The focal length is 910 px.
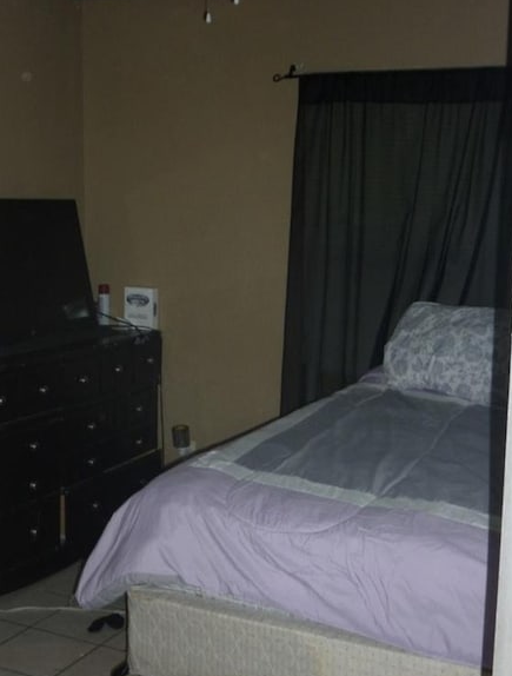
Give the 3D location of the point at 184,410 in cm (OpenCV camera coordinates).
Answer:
(-36, 37, 458)

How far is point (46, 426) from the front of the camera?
11.8ft

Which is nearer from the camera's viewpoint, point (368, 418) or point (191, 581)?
point (191, 581)

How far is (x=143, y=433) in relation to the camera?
14.0 feet

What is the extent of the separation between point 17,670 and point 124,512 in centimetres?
92

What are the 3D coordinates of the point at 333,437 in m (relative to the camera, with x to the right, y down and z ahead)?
(0.24, 0.31, 2.85)

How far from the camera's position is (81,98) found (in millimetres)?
4596

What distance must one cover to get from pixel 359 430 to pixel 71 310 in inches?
70.4

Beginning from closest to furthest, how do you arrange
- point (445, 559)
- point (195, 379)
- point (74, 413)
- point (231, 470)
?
1. point (445, 559)
2. point (231, 470)
3. point (74, 413)
4. point (195, 379)

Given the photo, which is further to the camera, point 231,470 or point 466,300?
point 466,300

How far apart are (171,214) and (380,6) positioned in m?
1.36

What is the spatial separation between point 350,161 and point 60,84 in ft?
4.92

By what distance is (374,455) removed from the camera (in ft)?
8.72

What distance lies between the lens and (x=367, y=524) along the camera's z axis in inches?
85.1

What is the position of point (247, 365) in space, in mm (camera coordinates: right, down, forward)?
(-40, 136, 4412)

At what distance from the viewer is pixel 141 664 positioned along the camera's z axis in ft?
7.92

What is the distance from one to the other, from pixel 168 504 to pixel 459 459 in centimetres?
87

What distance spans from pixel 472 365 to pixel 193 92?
196cm

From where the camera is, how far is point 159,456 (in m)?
4.41

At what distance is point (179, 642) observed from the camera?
234 cm

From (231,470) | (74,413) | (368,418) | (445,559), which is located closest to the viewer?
(445,559)

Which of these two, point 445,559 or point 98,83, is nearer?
point 445,559

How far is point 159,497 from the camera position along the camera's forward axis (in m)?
2.38
